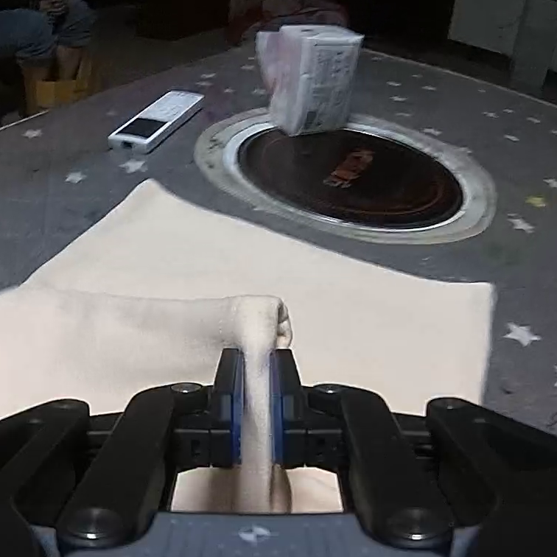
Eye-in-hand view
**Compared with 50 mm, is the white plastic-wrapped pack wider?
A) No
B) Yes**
B) Yes

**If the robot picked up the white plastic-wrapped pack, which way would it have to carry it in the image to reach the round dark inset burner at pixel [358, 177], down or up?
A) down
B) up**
A) down

